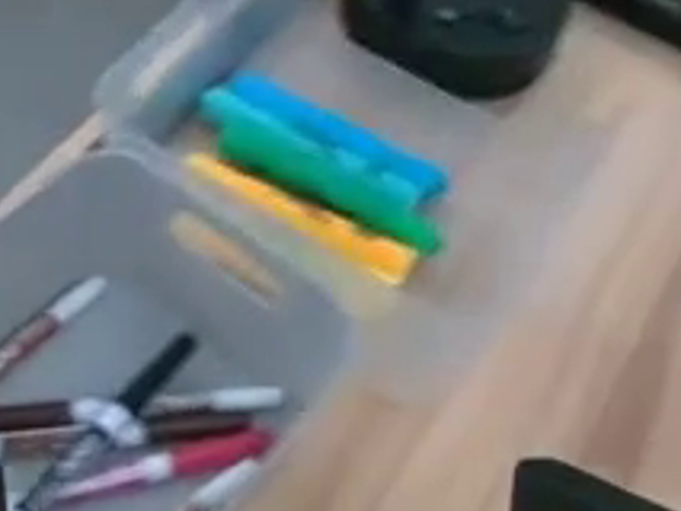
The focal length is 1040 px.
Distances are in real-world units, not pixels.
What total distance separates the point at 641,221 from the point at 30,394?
0.327 meters

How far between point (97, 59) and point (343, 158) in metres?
1.322

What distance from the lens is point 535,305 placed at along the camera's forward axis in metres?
0.521

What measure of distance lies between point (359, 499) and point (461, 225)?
16.4 centimetres

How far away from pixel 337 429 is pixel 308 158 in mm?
139

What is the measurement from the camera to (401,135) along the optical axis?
56.9 cm

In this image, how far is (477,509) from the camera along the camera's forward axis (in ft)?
1.468

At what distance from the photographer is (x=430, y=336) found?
493mm

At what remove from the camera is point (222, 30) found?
20.05 inches

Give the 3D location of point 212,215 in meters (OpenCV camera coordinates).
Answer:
(-0.053, -0.016, 0.417)

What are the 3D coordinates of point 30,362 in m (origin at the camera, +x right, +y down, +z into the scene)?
(-0.135, 0.046, 0.433)

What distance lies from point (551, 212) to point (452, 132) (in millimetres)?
68

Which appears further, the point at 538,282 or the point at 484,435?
the point at 538,282

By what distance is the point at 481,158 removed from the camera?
0.571m

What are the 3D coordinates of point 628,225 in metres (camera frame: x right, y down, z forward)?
(0.144, -0.014, 0.565)

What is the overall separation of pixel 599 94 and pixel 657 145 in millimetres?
44

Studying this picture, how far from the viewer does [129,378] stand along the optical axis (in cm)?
44.1

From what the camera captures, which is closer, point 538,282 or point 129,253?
point 129,253

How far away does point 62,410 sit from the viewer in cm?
41.7

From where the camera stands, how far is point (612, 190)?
22.78 inches
